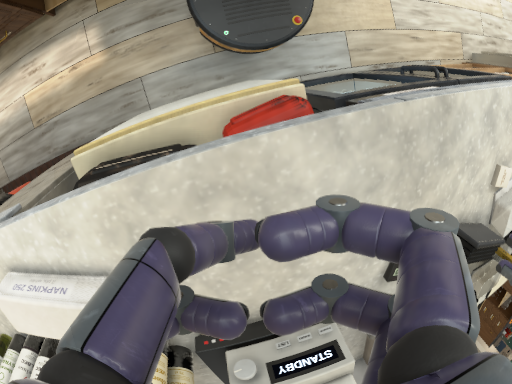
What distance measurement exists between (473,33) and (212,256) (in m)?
2.674

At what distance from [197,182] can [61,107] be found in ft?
4.569

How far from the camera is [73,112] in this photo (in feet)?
3.844

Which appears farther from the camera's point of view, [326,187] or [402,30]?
[402,30]

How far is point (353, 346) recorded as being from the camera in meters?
0.658

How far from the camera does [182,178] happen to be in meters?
0.348

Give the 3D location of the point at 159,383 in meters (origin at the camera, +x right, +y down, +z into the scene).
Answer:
(-0.173, 0.344, 0.350)

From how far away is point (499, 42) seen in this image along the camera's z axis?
1413 mm

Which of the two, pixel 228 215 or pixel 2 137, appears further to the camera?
pixel 2 137

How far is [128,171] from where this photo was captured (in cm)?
34.9

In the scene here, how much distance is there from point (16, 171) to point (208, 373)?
5.681 feet

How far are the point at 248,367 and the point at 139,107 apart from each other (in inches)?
51.94

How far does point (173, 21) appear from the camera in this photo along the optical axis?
3.602ft

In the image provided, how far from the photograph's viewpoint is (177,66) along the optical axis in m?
1.207

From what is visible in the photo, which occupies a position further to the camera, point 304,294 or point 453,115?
point 453,115

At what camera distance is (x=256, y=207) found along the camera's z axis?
1.273ft

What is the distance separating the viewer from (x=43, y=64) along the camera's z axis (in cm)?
100.3

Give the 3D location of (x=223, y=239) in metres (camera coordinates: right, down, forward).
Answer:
(-0.015, 0.021, 0.114)

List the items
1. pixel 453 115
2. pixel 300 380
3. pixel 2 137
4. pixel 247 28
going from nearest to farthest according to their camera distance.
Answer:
pixel 300 380
pixel 453 115
pixel 247 28
pixel 2 137

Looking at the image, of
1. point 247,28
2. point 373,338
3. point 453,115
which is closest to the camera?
point 453,115

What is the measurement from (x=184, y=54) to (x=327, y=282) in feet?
4.523

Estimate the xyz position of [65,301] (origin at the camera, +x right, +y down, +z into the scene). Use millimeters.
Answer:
(-313, 180, 315)

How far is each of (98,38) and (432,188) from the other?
62.52 inches
